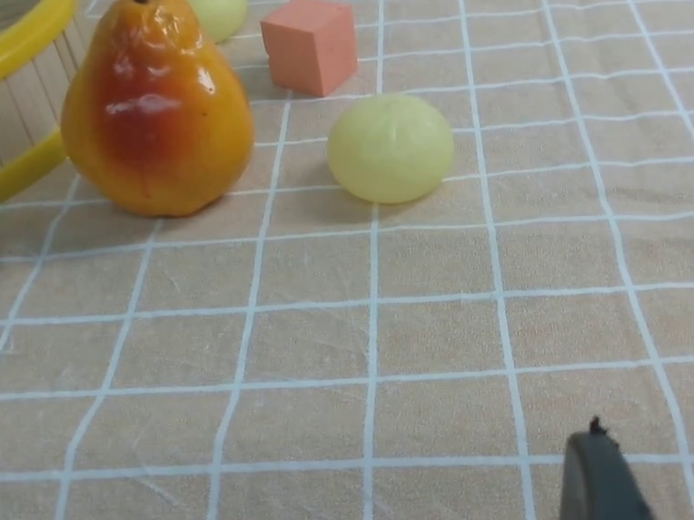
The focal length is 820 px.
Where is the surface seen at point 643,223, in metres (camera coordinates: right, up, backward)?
(0.120, 0.015, -0.332)

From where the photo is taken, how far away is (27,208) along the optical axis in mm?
386

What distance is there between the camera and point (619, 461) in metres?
0.10

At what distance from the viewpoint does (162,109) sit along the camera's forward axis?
32.8 centimetres

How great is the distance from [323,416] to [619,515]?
188mm

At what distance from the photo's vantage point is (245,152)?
360 millimetres

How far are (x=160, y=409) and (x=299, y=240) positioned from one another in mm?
97

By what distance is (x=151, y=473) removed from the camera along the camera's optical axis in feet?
0.86

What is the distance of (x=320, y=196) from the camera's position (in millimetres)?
368

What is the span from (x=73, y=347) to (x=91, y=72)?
0.358ft

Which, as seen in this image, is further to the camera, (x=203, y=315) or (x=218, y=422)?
(x=203, y=315)

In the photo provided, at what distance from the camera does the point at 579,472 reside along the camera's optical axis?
9.7 centimetres

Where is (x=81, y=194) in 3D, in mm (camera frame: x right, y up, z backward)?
(-124, 30, -388)

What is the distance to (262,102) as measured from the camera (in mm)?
439

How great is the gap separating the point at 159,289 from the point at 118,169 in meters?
0.05

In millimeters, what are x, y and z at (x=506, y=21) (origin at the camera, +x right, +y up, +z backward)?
(93, 139, -487)

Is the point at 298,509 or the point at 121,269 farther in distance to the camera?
the point at 121,269

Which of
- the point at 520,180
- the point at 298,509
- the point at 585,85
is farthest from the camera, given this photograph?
the point at 585,85

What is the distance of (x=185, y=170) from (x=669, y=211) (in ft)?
0.65

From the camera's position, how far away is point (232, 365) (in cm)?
29.4

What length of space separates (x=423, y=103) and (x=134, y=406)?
0.17m

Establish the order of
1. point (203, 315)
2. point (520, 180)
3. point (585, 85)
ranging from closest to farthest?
point (203, 315), point (520, 180), point (585, 85)

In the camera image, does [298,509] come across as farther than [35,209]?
No
